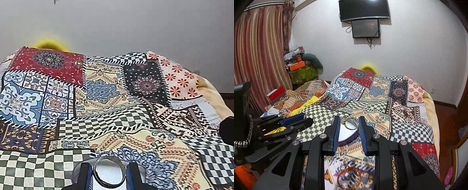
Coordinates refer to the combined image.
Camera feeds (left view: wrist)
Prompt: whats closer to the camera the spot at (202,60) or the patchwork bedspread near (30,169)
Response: the patchwork bedspread near (30,169)

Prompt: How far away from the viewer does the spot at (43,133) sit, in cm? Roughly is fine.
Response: roughly 39 cm

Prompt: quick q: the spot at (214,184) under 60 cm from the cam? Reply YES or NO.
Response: YES

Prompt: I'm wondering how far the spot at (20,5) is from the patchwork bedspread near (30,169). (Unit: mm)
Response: roughly 1244 mm

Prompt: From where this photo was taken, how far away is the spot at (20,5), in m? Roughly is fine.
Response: roughly 1.15 m

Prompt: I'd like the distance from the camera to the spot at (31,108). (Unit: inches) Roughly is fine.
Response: roughly 19 in

